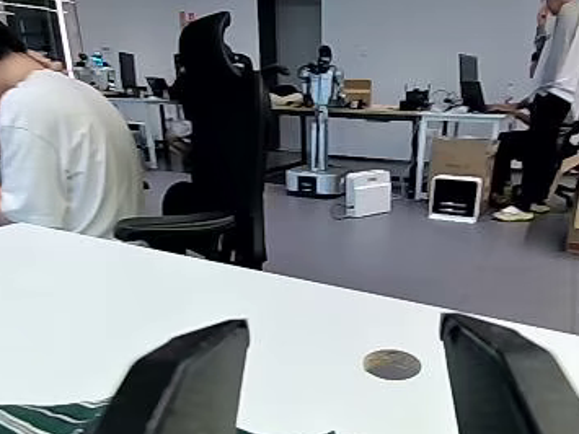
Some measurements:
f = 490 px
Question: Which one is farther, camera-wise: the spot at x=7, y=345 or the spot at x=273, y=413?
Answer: The spot at x=7, y=345

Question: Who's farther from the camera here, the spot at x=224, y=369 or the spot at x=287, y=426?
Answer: The spot at x=287, y=426

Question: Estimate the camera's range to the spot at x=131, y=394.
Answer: Roughly 2.7 in

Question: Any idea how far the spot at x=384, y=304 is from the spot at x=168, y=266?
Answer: Roughly 11.5 in

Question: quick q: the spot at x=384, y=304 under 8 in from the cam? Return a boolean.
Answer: False

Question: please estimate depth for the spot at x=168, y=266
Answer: Roughly 25.9 in

